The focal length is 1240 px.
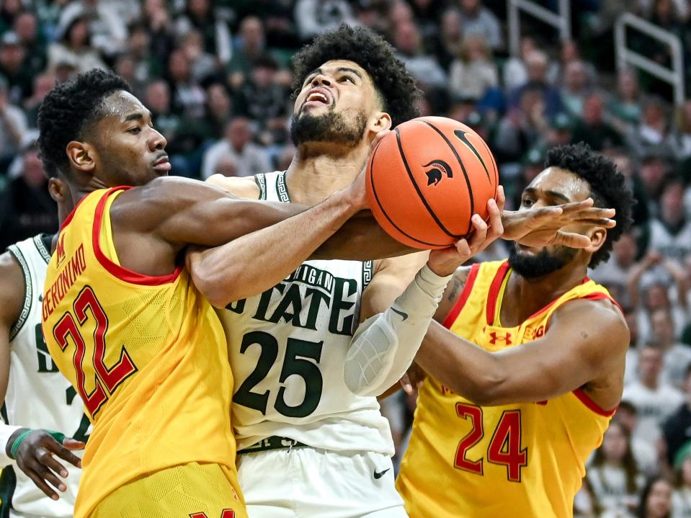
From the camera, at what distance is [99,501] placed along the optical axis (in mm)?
3645

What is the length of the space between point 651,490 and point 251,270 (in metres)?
5.75

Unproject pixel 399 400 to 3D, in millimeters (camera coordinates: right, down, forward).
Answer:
(400, 1051, 9209)

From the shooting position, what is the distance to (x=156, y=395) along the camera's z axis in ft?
12.0

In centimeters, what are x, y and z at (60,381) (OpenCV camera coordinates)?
(-114, 49, 493)

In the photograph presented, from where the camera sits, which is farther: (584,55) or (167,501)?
(584,55)

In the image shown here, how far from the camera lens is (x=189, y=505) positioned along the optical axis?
3.57 m

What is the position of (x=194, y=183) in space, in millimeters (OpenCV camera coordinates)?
(-467, -235, 3848)

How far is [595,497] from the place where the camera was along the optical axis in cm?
881

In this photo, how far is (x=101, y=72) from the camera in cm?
459

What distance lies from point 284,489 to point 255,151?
7.82m

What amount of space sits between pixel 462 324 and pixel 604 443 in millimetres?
4214

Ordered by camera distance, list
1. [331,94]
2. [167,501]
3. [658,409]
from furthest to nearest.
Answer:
[658,409] → [331,94] → [167,501]

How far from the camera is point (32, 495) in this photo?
4918mm

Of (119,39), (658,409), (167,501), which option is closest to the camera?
(167,501)

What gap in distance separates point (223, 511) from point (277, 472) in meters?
0.44

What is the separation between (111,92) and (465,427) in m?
1.86

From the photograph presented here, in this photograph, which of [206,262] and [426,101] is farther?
[426,101]

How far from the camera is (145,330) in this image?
370 cm

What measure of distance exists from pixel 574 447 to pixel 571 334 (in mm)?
494

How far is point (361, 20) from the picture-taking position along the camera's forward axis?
14.5 meters

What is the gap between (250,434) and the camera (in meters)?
4.09

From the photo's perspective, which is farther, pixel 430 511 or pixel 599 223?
pixel 430 511
